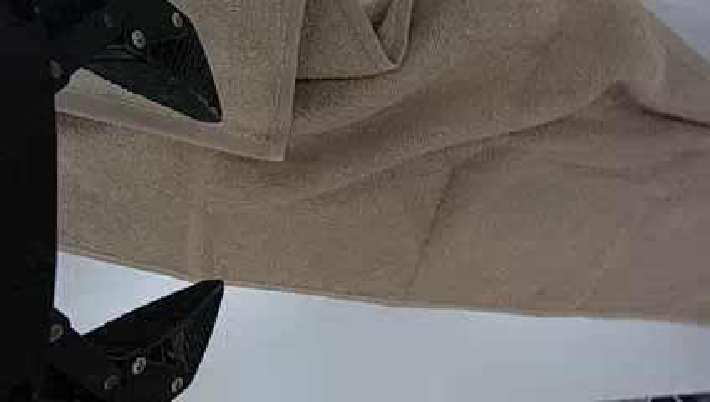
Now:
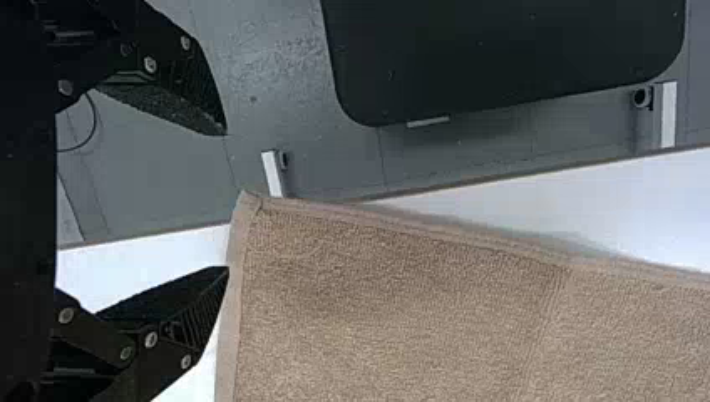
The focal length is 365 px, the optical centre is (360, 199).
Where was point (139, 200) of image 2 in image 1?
out of view
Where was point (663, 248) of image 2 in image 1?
out of view
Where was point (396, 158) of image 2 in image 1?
out of view
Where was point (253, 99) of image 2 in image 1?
out of view
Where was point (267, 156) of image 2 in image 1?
out of view
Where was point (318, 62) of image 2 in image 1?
out of view
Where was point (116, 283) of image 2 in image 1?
out of view
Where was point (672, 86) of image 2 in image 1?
out of view
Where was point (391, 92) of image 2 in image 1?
out of view
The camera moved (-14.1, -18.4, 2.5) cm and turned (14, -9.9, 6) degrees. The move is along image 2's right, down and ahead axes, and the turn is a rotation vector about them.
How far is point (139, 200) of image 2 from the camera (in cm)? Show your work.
Same point in image 1: out of view, so can't triangulate
Depth by eye: about 102.6 cm
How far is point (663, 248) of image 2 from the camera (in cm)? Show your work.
Same point in image 1: out of view, so can't triangulate
Depth by eye: about 20.9 cm
